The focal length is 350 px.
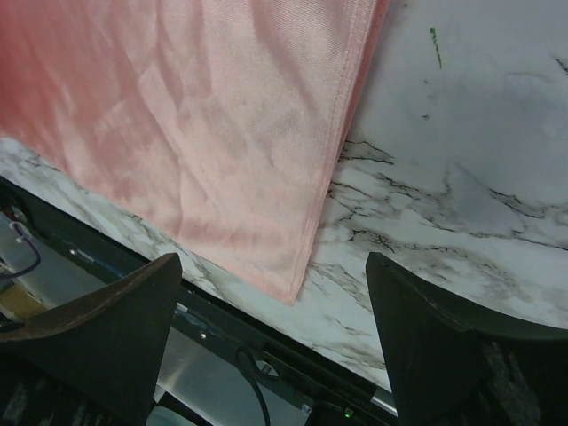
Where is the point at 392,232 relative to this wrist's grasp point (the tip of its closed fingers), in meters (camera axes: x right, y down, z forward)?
(0.060, -0.010, 0.028)

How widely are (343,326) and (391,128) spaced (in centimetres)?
16.2

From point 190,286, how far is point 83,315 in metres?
0.294

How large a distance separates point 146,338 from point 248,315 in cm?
23.2

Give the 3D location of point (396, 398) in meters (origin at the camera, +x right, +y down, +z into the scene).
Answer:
(0.036, 0.059, 0.112)

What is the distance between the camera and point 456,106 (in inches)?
4.93

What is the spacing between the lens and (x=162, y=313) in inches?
5.04

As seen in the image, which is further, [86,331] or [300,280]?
[300,280]

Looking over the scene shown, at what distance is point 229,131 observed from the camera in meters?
0.192

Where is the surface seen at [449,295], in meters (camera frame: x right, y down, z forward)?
(0.045, 0.022, 0.095)

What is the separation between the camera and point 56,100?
0.884 ft

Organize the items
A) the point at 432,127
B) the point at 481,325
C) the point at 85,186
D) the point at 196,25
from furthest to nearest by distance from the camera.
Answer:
the point at 85,186, the point at 196,25, the point at 432,127, the point at 481,325

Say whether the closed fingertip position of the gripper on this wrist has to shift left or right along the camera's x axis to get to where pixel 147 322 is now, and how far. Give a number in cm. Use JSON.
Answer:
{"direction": "left", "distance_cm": 4.0}

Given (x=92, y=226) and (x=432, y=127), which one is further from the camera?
(x=92, y=226)

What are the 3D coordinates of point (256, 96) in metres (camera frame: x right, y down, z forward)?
(-0.014, -0.057, 0.168)

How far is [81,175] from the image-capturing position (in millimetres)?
332

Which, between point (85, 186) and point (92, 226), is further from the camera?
point (92, 226)

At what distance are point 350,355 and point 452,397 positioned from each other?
8.46 inches

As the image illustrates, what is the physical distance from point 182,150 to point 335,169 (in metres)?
0.107

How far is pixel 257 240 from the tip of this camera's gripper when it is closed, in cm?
9.4

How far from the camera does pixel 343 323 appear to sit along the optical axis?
25.2 cm

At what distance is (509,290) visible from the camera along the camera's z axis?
0.162 m

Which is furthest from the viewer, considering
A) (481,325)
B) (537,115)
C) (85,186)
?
(85,186)

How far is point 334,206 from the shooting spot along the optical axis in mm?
186

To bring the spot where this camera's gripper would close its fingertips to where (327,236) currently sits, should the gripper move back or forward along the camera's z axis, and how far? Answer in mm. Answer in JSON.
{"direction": "forward", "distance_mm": 54}

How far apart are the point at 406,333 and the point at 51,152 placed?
0.364m

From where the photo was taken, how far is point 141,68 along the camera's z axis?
197mm
